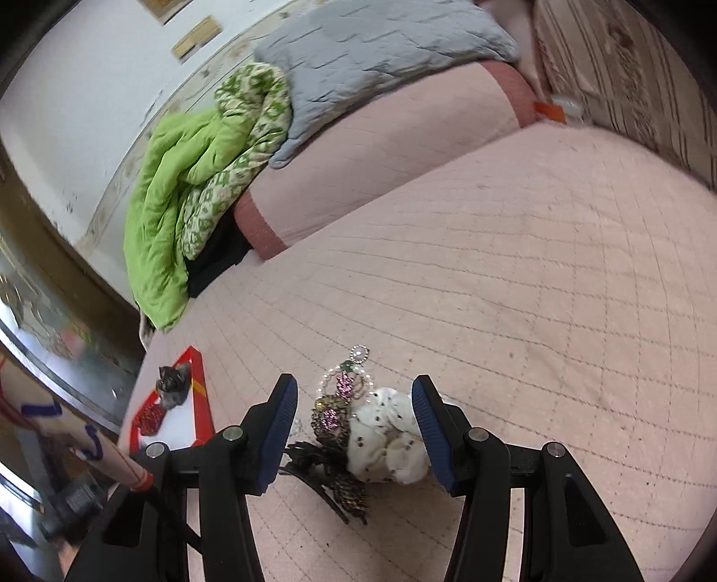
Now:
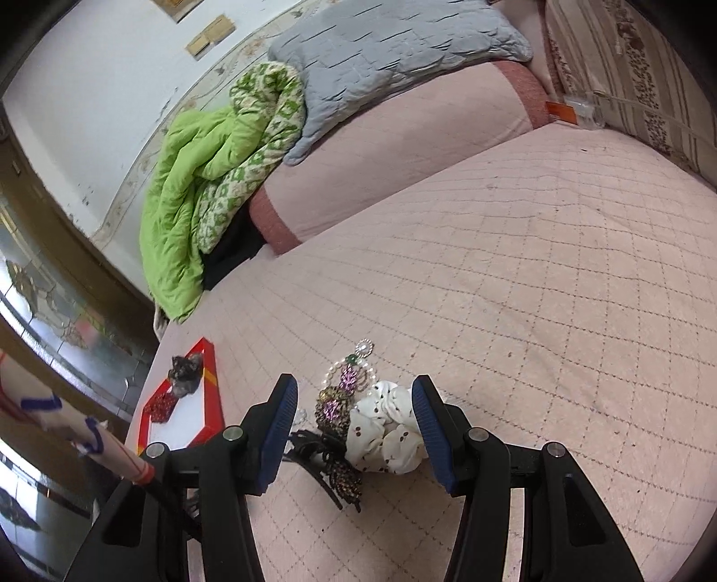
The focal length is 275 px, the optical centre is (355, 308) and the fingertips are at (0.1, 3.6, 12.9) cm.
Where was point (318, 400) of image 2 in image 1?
[314, 409]
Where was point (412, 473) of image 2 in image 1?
[419, 483]
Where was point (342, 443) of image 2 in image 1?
[342, 453]
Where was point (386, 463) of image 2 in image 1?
[391, 473]
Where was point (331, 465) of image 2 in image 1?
[333, 478]
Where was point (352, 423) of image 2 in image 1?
[353, 433]
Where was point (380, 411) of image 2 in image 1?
[382, 419]
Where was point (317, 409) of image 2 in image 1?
[314, 419]
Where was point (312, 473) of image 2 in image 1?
[313, 486]
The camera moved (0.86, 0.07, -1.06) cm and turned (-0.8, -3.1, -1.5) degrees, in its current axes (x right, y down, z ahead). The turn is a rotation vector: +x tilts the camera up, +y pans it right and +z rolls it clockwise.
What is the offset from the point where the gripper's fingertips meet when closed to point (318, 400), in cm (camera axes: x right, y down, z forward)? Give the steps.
Match in image 1: (314, 409)
Lens distortion: small
Without the rotation = (314, 409) rotated by (0.8, 3.1, 1.5) degrees = (327, 403)
Parallax in x = 327 - 318 = 9 px, too small to triangulate
Estimated depth: about 26.7 cm
Right of the camera: about -3.7 cm
Down from the camera: about 9.4 cm
From the fingertips = (right, down, depth) - fingertips = (-3.7, 9.4, 26.7) - (0.1, 3.6, 12.9) = (-3.8, 5.8, 13.8) cm
Would closing now pinch that exact spot? no
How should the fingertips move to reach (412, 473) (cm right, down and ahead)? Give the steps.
Match in image 1: (419, 483)
Lens distortion: large, but it has little effect on this depth
Without the rotation = (419, 483) rotated by (0.8, 3.1, 1.5) degrees = (430, 482)
Parallax in x = 430 - 412 = 18 px
Pixels from centre = 430 - 355 = 75 px
Depth = (focal length * move right - pixels from centre * move ahead) / parallax = (275 * 0.86 - 75 * (-1.06)) / 18 = (236.5 - (-79.5)) / 18 = 316 / 18 = 17.6 cm
Right of the camera: about 4.3 cm
Down from the camera: about 12.4 cm
From the fingertips = (right, down, depth) - fingertips = (4.3, 12.4, 17.6) - (0.1, 3.6, 12.9) = (4.2, 8.8, 4.7) cm
Would closing now pinch that exact spot? no
